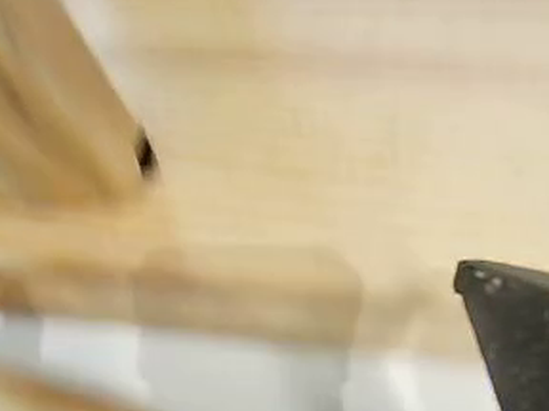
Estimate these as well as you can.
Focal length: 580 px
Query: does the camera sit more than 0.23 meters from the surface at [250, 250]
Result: no
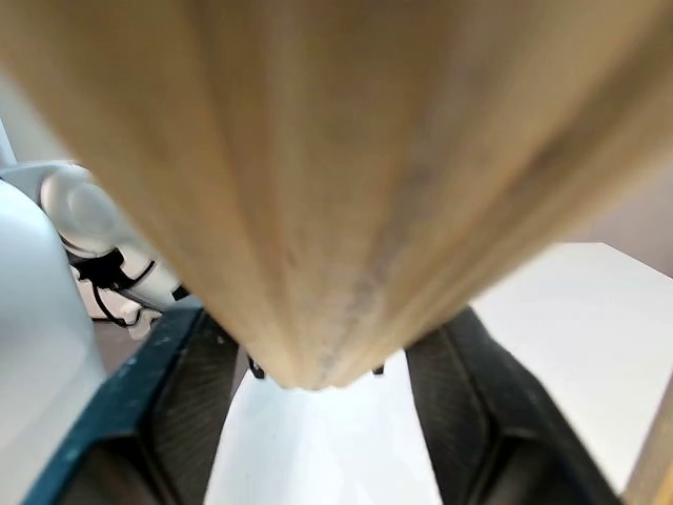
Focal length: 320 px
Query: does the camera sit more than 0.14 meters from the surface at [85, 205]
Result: yes
